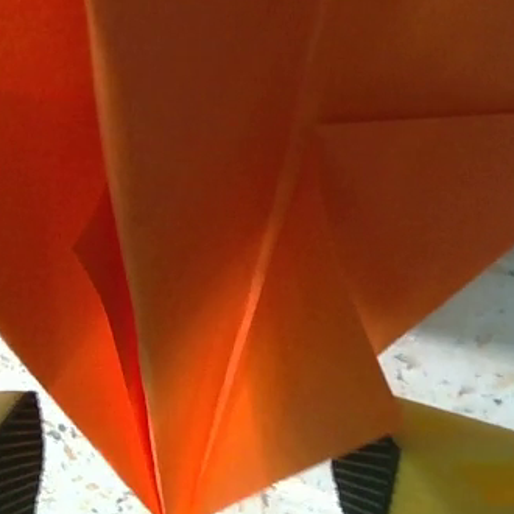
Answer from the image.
How would you describe where the orange paper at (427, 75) is, relative to the fingers, on all three gripper axes? Measure in cm. Reply in plain English. To get to the orange paper: 3.5 centimeters to the right, 4.9 centimeters up and 1.9 centimeters forward.
